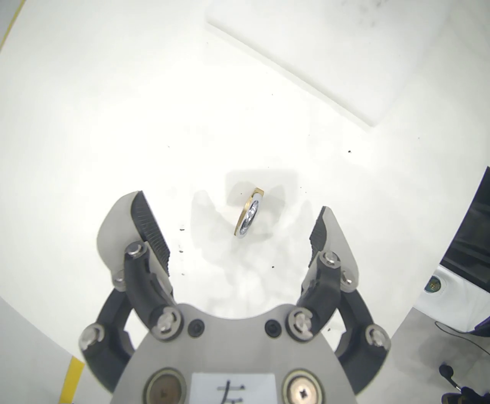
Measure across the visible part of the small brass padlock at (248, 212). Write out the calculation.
True size ≈ 5.3 cm
Endpoints: (238, 237), (260, 188)
Size in the image = √((260 − 238)² + (237 − 188)²) = 54 px
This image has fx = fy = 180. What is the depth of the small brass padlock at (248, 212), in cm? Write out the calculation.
Depth = focal length × true size / size in the image = 180 × 5.3 / 54 = 17.7 cm
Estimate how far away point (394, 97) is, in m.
0.169
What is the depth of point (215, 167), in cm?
18.7
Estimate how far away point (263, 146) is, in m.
0.182
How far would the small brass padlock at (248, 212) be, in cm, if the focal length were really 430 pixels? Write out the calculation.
Depth = focal length × true size / size in the image = 430 × 5.3 / 54 = 42.2 cm
